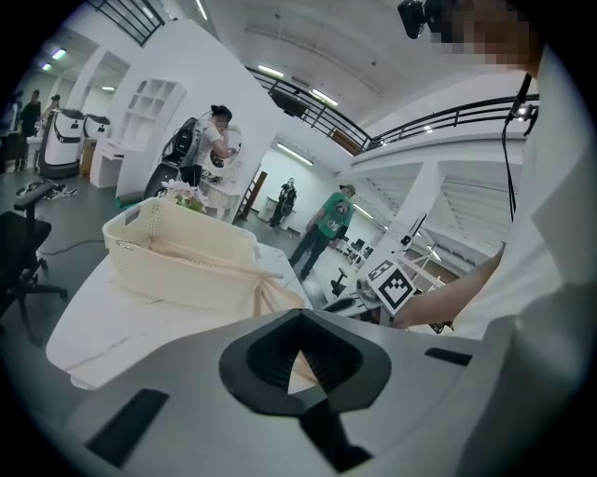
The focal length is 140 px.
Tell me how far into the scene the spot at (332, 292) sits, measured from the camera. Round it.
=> ~2.2 m
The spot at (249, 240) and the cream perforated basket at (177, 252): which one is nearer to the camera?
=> the cream perforated basket at (177, 252)
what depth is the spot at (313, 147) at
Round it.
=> ~3.2 m
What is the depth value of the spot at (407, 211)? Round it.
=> ~1.4 m
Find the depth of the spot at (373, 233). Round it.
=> ~4.8 m
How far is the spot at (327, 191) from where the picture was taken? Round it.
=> ~4.4 m
